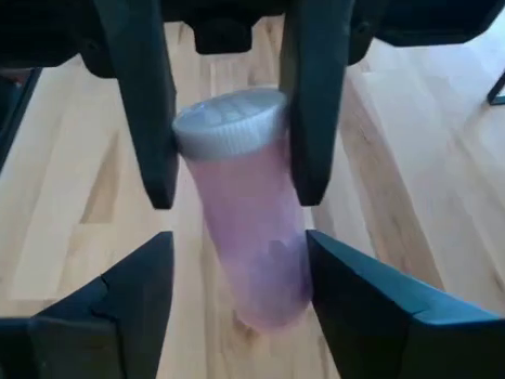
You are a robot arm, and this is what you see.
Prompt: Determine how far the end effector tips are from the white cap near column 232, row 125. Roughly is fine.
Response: Roughly 5cm.

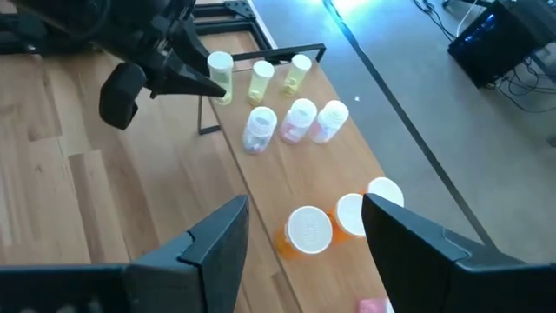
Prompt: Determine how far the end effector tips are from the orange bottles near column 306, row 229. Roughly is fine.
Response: Roughly 17cm.

